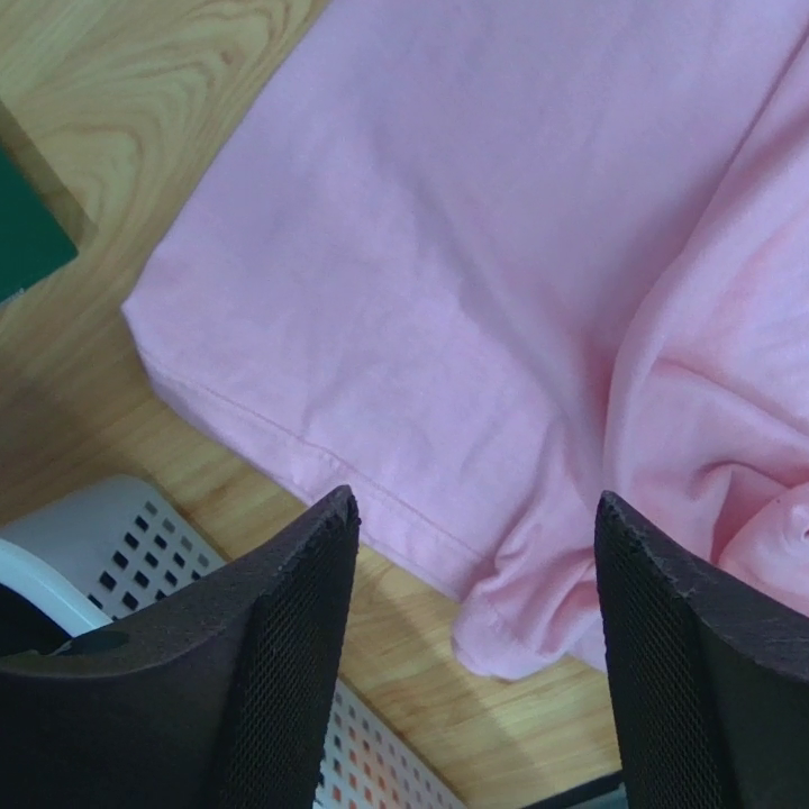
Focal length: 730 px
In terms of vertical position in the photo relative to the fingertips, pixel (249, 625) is further down.
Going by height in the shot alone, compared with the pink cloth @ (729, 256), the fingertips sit lower.
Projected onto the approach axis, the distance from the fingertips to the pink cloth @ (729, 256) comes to 0.12 m.
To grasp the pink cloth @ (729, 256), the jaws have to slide right.
